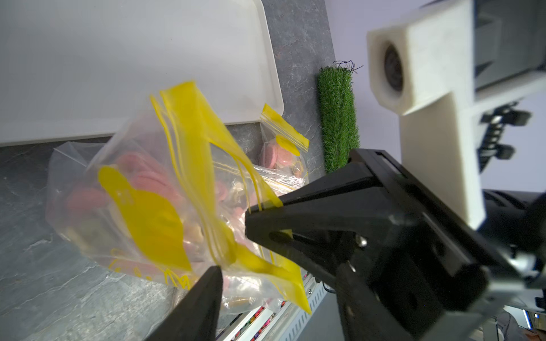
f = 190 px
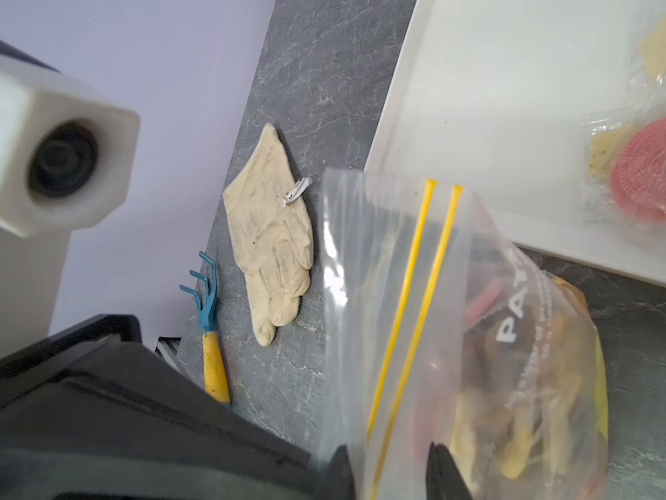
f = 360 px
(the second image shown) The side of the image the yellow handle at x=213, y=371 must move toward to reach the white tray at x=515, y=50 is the right.
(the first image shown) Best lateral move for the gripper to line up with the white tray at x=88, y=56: left.
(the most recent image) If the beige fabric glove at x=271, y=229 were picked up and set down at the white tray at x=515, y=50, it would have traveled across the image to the right.
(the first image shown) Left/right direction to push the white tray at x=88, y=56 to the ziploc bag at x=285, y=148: right.
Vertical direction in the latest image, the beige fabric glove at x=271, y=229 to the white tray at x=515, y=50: up.
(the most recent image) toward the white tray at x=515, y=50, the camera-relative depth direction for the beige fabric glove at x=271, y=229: closer
